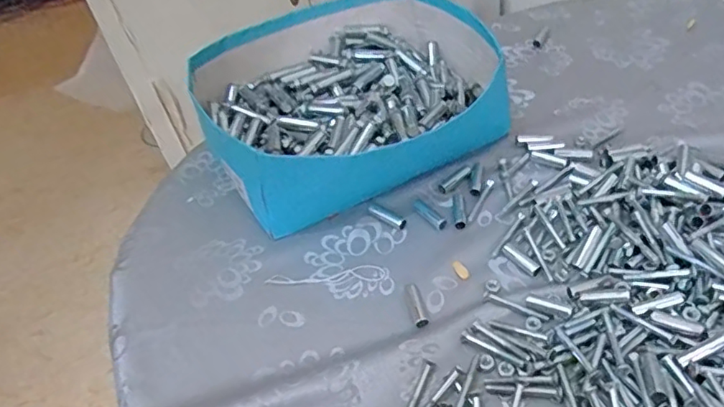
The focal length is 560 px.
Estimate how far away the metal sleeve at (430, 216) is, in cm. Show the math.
Opposite edges: (413, 201), (444, 227)
True size ≈ 3.9 cm
Size in pixels = √((444 - 413)² + (227 - 201)²) = 40 px
Distance from the camera = focal length × true size / size in pixels = 560 × 3.9 / 40 = 54.6 cm
